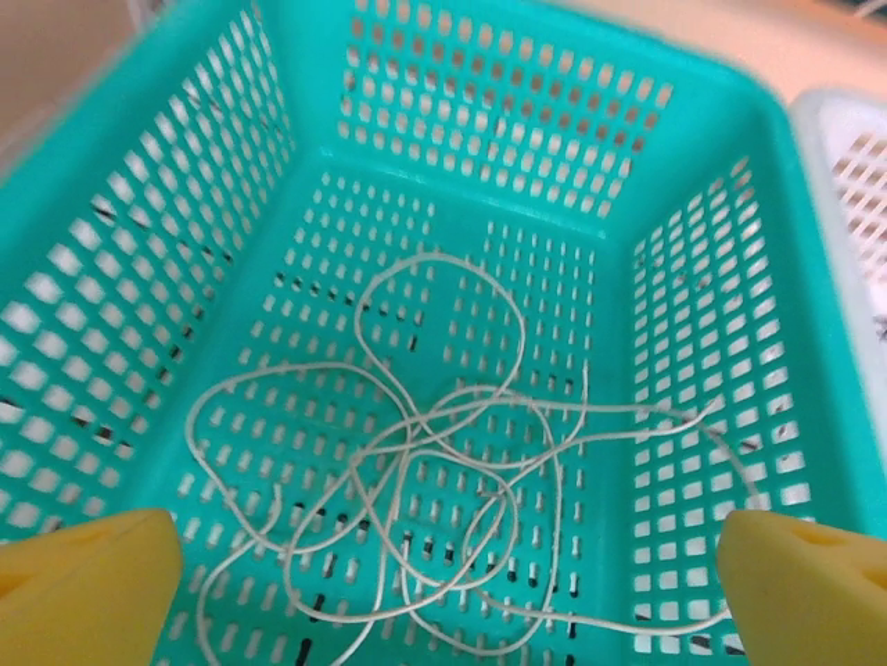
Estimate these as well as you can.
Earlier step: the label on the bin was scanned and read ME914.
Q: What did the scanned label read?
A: ME914
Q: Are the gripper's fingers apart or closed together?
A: Apart
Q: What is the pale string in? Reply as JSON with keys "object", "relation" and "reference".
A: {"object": "pale string", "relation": "in", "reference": "teal basket"}
Q: how about the teal basket at (458, 97), up or down from the tool axis in the gripper cam? Return JSON.
A: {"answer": "up"}
Q: How far left or right should I steer the arm to line up with the teal basket at (458, 97), in cm? Return JSON. Positive means right.
A: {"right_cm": 0.6}
Q: How far forward of the tool tip is the teal basket at (458, 97), along the tool axis, in cm? Return JSON.
A: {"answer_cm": 24.8}
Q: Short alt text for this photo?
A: Gripper over a basket holding thin cord
